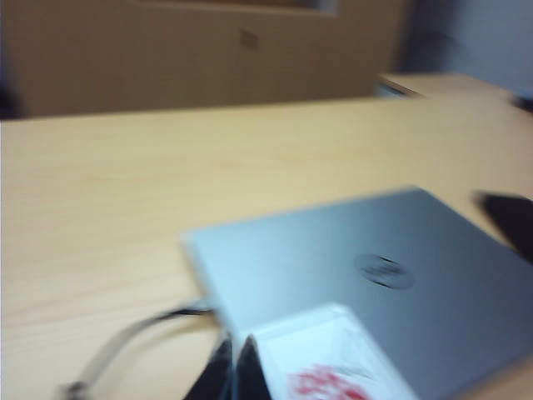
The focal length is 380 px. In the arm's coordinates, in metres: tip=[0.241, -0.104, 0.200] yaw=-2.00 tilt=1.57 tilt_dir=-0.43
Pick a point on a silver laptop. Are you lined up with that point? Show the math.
Silver laptop: pixel (441, 295)
Spot straight below the gripper: below the picture
Offset right in the picture ≈ 0.170 m
Offset up in the picture ≈ 0.194 m
Picture right, in the arm's axes = (cos(yaw), sin(yaw)) = (cos(-2.00), sin(-2.00)) = (-0.416, -0.909)
Picture up, in the arm's axes = (-sin(yaw), cos(yaw)) = (0.909, -0.416)
Move = offset right × picture right + offset up × picture up = 0.170 × (-0.416, -0.909) + 0.194 × (0.909, -0.416) = (0.106, -0.235) m
Target = tip + move = (0.241, -0.104) + (0.106, -0.235) = (0.347, -0.339) m
Distance to move = √(0.106² + (-0.235)²) = 0.258 m
Lined up (within 0.02 m)? 0.258 ≥ 0.02, so no
